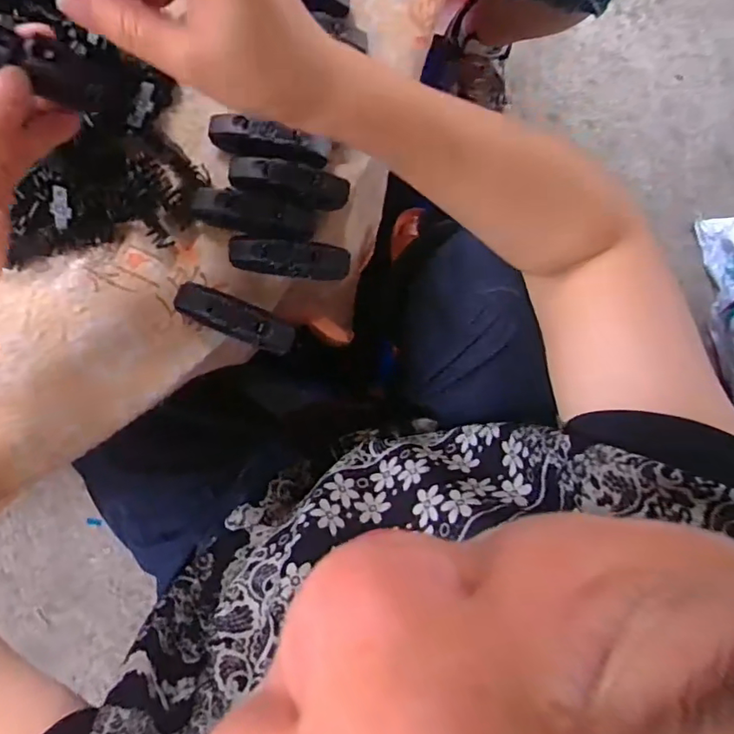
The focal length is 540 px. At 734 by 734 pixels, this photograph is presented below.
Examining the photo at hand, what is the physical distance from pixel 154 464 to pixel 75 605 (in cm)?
66.8

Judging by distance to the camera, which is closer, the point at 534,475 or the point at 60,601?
the point at 534,475

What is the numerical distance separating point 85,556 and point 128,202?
2.999 feet

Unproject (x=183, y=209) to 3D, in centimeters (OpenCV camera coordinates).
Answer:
(-11.2, -9.6, 32.7)

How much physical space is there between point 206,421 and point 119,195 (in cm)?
27.5

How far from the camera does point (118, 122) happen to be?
0.307 metres

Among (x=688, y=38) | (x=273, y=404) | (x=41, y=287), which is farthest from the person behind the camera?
(x=688, y=38)

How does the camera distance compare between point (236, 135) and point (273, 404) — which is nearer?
point (236, 135)

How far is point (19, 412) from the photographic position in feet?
1.019

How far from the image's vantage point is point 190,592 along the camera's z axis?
1.131ft

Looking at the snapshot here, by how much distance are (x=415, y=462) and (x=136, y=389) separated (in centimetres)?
18.8

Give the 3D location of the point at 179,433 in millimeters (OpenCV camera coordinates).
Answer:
(-188, 67, 539)

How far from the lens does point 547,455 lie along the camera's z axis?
1.023 feet

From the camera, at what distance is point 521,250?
35.2 centimetres

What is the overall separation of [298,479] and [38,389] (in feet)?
0.753

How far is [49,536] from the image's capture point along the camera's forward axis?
99.8 cm

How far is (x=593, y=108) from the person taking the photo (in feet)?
3.327

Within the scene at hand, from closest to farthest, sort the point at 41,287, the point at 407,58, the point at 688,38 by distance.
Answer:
1. the point at 41,287
2. the point at 407,58
3. the point at 688,38

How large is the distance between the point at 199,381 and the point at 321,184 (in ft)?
0.921

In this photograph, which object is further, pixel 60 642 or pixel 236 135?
pixel 60 642

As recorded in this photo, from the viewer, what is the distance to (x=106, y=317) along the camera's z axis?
31.9cm

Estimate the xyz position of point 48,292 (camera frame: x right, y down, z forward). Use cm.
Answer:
(-18.7, -4.3, 31.5)

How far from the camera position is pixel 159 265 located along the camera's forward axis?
12.87 inches
